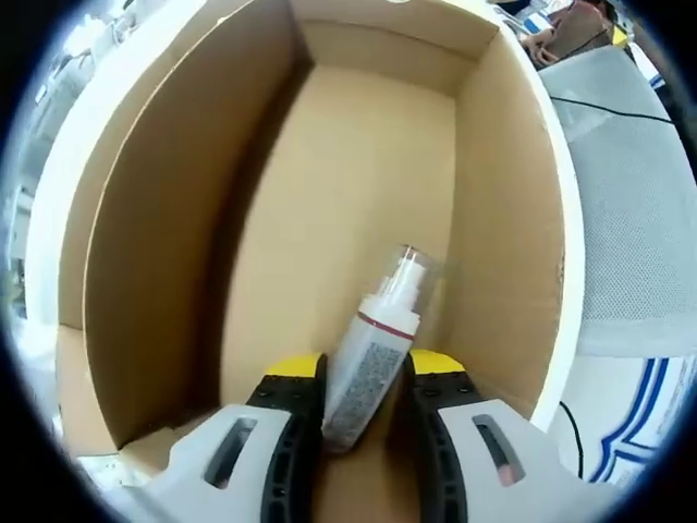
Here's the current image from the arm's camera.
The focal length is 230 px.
I want to know how far point (332,450) is from point (370,62). [millimetres]
Answer:
I'd say 261 millimetres.
Find the distance between point (424,147) and the camera. [millimetres]
Answer:
Roughly 148 millimetres.
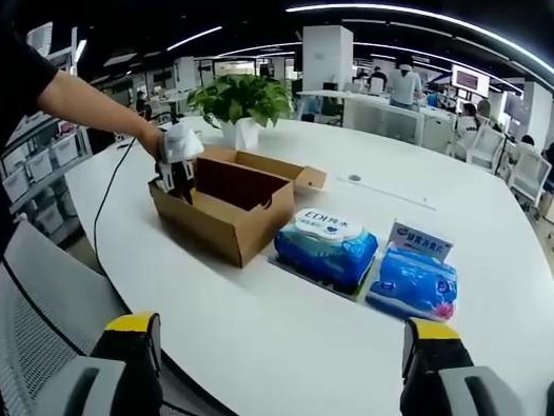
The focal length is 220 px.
I want to know how far point (316,94) is from point (332,234). [millimetres]
Answer:
I'd say 3693 millimetres.
Find the distance between point (332,234) and the camera. [millimetres]
Answer:
Roughly 305 millimetres.
